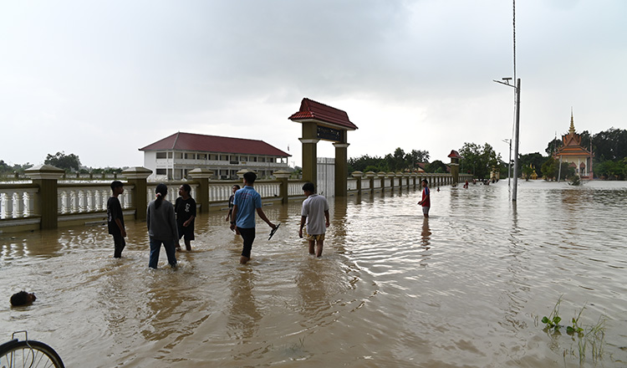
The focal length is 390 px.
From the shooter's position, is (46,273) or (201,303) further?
(46,273)

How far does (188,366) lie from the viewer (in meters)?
3.51

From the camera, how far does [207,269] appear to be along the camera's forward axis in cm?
677

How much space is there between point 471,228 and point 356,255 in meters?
5.48

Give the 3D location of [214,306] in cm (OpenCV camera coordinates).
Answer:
(-127, 157, 500)

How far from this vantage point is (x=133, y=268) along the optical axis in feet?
22.1

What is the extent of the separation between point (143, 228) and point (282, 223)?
13.9 ft

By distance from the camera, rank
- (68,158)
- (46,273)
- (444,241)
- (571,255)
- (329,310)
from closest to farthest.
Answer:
(329,310) < (46,273) < (571,255) < (444,241) < (68,158)

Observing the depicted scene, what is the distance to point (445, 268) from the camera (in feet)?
22.8

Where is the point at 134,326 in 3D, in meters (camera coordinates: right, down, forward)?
(-2.00, 1.59, 4.35)

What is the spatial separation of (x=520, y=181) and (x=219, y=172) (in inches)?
2262

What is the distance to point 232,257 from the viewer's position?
7738 millimetres

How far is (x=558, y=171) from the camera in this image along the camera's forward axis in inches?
3078

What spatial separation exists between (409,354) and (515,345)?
113 cm

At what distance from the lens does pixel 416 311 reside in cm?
486

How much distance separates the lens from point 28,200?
10.6 meters

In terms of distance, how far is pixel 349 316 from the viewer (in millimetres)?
4699

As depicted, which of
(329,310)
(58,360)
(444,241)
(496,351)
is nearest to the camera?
(58,360)

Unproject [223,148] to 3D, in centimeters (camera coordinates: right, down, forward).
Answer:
(-1547, -611, 6725)

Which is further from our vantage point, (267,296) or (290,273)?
(290,273)

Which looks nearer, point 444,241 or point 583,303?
point 583,303

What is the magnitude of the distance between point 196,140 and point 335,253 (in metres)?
60.3

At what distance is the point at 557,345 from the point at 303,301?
288cm
